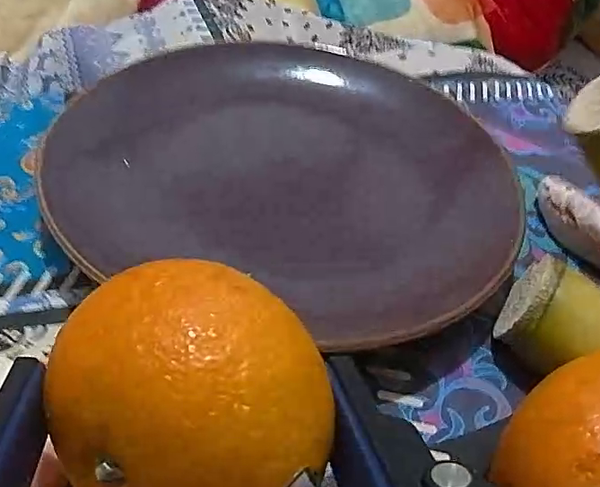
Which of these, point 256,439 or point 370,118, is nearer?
point 256,439

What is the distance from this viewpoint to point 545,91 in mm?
336

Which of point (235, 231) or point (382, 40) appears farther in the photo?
point (382, 40)

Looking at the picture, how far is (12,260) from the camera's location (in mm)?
182

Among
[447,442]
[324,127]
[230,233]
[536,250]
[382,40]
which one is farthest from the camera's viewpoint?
[382,40]

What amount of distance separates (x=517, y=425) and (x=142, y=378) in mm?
93

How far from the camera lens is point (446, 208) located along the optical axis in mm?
223

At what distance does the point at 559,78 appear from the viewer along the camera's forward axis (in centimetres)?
65.8

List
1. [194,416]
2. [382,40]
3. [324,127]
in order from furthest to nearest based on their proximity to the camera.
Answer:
[382,40], [324,127], [194,416]

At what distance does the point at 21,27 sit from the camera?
408 mm

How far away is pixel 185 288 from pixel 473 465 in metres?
0.11

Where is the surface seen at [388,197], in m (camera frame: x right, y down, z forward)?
(0.037, -0.019, 0.228)

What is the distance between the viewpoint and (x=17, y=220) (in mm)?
197

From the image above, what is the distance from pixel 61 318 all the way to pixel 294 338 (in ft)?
0.34

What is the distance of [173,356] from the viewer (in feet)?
0.29

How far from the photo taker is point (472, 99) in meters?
0.31

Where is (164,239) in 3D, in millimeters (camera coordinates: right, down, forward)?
(-48, -1, 191)

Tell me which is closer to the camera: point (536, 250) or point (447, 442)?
point (447, 442)

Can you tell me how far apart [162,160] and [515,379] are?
16.3 centimetres

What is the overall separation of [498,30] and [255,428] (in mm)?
622

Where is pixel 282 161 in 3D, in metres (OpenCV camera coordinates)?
(-0.007, -0.035, 0.236)

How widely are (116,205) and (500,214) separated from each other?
149 mm

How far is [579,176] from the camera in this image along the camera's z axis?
0.907 ft
